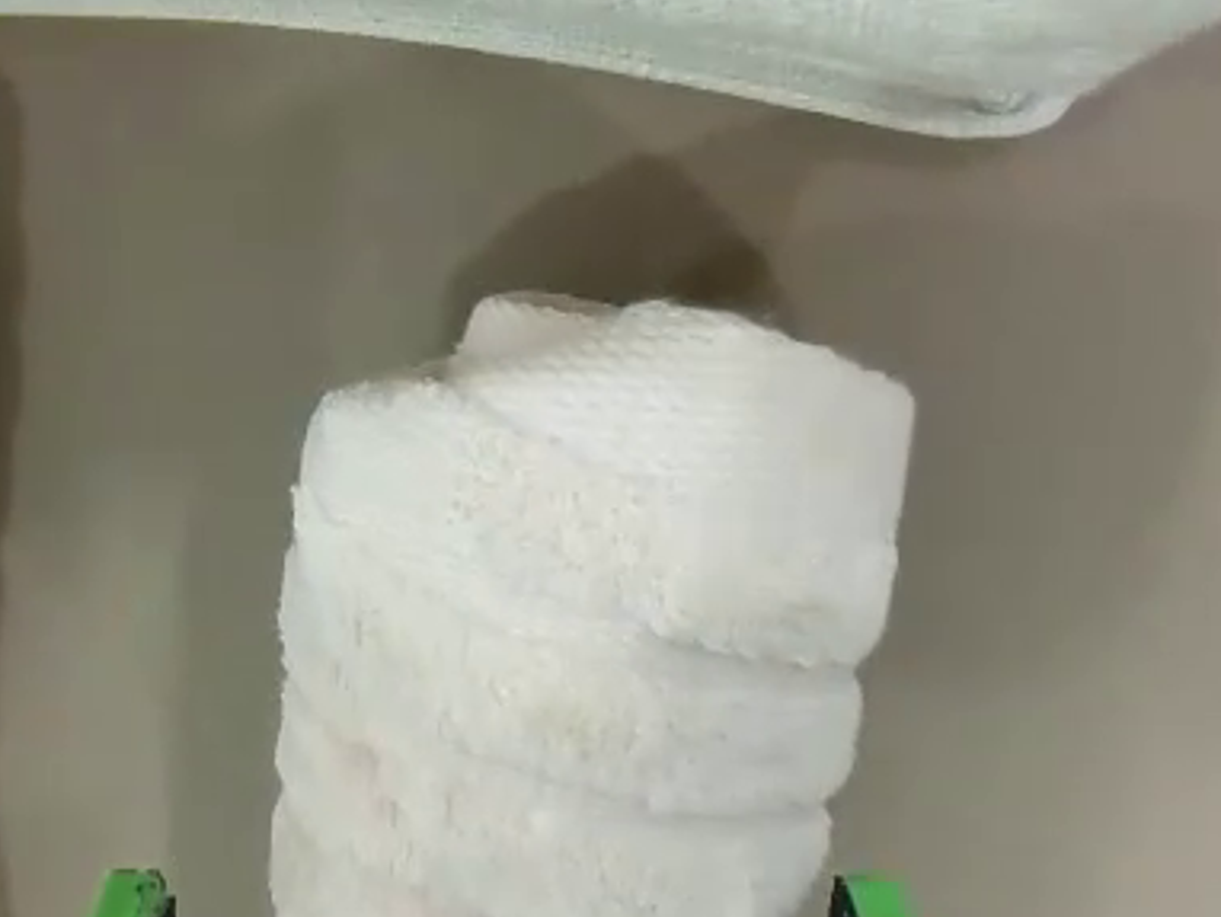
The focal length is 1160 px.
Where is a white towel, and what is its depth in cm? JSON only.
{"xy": [592, 563], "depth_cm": 11.7}
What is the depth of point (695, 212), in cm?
16.4
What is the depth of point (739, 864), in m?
0.13
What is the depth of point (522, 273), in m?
0.17
